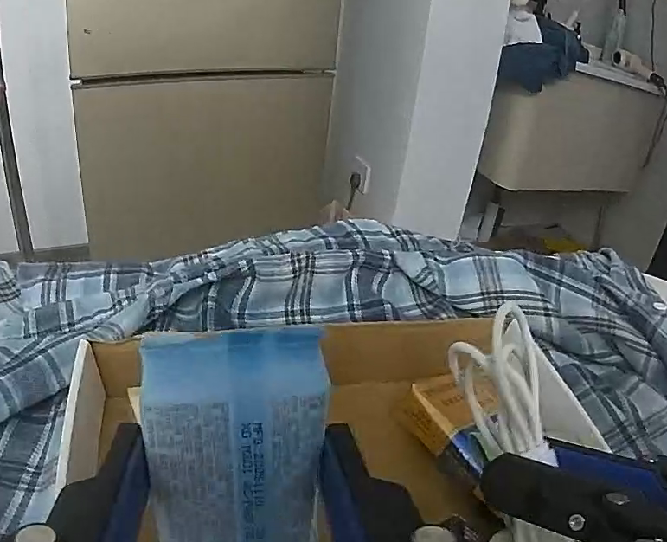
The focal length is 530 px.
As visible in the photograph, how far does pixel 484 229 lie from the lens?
2.101 meters

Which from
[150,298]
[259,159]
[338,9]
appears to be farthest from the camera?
[259,159]

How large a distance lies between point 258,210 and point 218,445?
1077 mm

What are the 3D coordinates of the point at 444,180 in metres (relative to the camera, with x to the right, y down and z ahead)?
(0.307, -0.246, 1.426)

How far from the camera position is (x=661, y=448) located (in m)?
0.284

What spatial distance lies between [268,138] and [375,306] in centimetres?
79.0

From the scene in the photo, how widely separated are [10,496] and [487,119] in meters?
1.398

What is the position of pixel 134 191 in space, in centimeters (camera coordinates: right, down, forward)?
(-40.2, -16.6, 102.7)

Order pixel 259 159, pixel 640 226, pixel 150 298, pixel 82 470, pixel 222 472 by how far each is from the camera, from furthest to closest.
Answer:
1. pixel 640 226
2. pixel 259 159
3. pixel 150 298
4. pixel 82 470
5. pixel 222 472

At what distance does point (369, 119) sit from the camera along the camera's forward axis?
1481 millimetres

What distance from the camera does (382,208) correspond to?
148.0cm

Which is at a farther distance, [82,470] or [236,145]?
[236,145]

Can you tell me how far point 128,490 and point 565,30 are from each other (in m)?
1.567

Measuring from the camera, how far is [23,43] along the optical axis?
1.166 meters

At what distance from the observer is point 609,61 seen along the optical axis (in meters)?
1.758

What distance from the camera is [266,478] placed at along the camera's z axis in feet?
0.368

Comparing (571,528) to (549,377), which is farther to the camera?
(549,377)

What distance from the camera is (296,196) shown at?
1.180 m

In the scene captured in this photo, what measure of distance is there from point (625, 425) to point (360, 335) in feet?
0.604

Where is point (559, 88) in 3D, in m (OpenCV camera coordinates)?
(0.652, -0.508, 1.346)

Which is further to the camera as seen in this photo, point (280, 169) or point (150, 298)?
point (280, 169)

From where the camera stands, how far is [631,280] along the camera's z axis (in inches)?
17.37

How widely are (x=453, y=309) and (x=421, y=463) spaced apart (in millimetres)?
141
